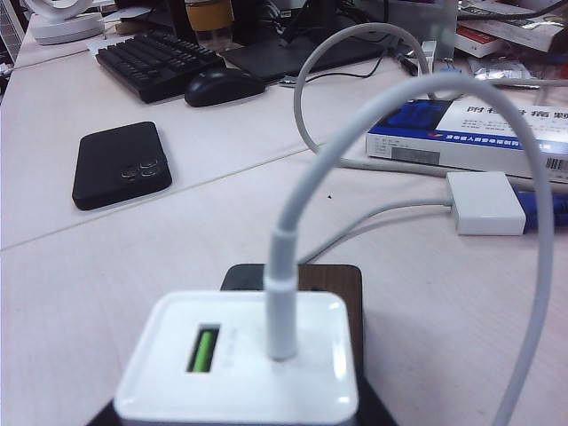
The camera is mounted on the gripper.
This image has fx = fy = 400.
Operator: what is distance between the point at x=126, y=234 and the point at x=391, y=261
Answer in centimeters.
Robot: Around 20.0 cm, point to point.
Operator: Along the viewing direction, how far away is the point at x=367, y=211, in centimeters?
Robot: It's roughly 29.8 cm from the lens.
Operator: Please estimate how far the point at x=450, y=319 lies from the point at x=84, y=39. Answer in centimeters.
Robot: About 131.3 cm.
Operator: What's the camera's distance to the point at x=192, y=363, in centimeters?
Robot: It's 8.2 cm away.
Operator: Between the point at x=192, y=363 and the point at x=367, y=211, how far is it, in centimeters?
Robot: Approximately 23.1 cm.
